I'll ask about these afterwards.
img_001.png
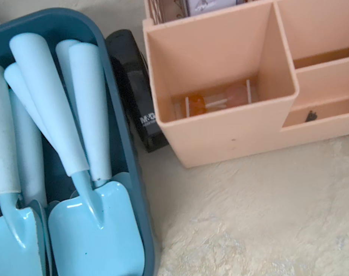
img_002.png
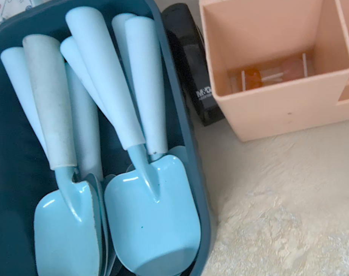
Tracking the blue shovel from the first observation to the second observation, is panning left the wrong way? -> Yes.
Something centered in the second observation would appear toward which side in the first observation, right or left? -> Left.
